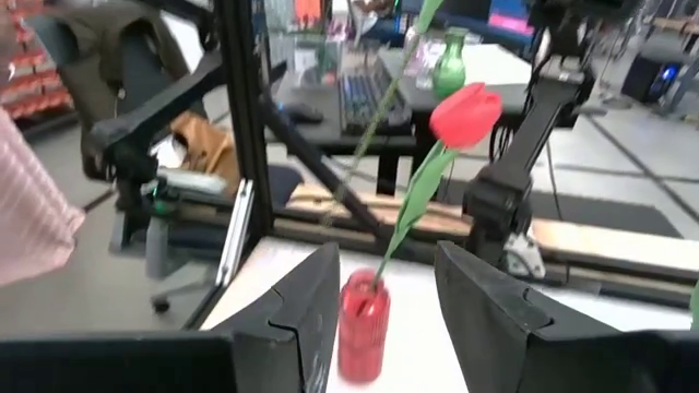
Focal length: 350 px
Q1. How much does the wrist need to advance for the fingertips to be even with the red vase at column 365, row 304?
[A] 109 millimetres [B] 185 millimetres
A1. [B]

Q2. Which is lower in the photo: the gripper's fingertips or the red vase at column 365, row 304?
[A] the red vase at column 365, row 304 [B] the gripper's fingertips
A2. [A]

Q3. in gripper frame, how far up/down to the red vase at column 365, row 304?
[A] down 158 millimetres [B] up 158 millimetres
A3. [A]

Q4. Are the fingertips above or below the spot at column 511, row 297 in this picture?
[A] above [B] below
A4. [A]

